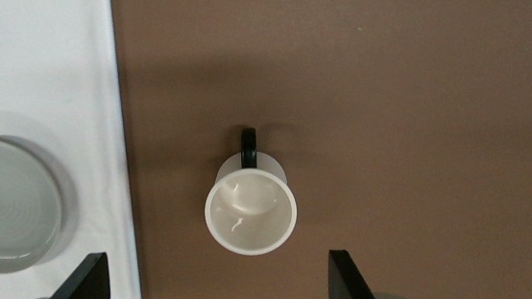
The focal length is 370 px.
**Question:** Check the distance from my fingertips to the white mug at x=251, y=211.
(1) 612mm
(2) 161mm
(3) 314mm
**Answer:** 3

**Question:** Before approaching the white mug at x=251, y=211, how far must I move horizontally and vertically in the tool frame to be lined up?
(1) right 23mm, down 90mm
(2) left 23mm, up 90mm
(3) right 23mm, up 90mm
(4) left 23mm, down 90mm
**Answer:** 1

